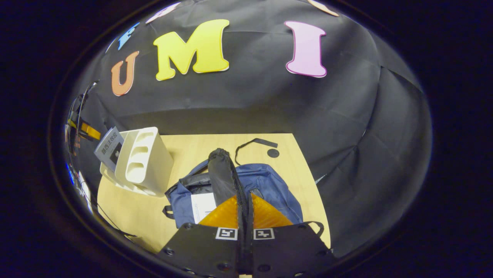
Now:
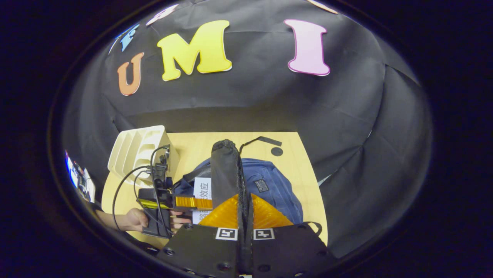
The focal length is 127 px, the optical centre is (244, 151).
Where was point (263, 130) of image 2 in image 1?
[259, 131]
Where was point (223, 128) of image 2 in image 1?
[217, 130]
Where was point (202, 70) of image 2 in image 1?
[198, 70]
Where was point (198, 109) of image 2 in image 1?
[193, 110]
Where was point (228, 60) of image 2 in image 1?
[225, 60]
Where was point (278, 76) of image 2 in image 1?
[275, 77]
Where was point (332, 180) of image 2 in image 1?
[328, 180]
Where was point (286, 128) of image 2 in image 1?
[282, 130]
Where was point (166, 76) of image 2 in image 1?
[160, 76]
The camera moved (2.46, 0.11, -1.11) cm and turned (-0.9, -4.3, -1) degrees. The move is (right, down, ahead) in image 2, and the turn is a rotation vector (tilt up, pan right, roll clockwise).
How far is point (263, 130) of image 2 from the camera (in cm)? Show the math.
Same point in image 1: (259, 131)
Lens distortion: small
Without the rotation = (259, 131) rotated by (0.9, 4.3, 1) degrees = (269, 129)
Disparity in x = 269 − 263 = 6 px, too small to triangulate
Estimated depth ≈ 65.7 cm
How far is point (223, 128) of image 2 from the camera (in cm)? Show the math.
Same point in image 1: (217, 130)
Lens distortion: small
Without the rotation = (217, 130) rotated by (0.9, 4.3, 1) degrees = (227, 128)
Disparity in x = 227 − 223 = 4 px, too small to triangulate
Estimated depth ≈ 66.4 cm
